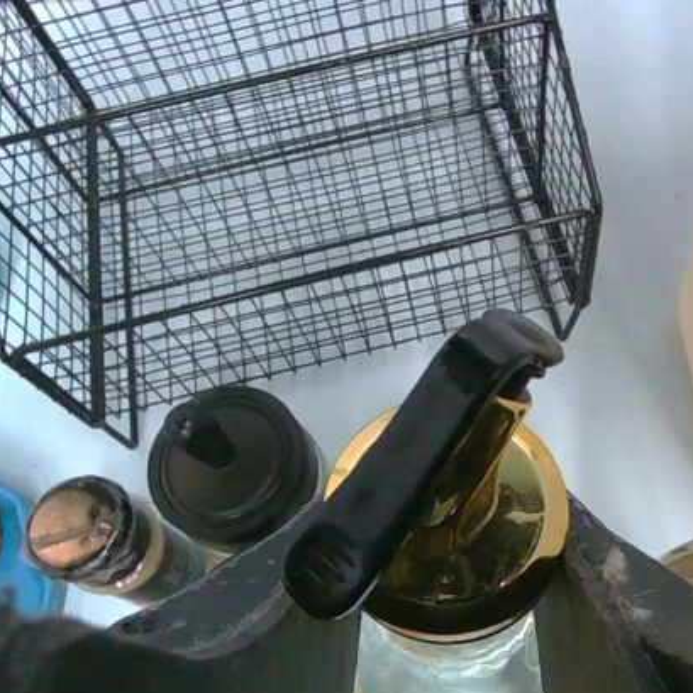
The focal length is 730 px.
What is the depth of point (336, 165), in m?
0.47
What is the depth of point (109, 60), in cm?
52.5
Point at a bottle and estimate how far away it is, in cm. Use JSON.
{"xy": [236, 461], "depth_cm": 27.3}
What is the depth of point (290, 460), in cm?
27.5
